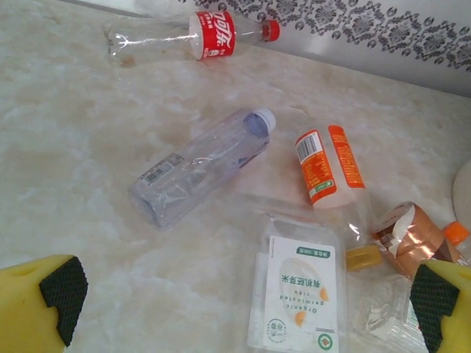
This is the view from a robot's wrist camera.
- If the long bottle located at (176, 184) were in the middle of the frame, which direction, left or right, would the camera turn to put the white label located at (300, 308) there instead?
- right
- Is nudging the white label located at (300, 308) to the right in the camera frame the way to close the gap between it and the gripper?
- no
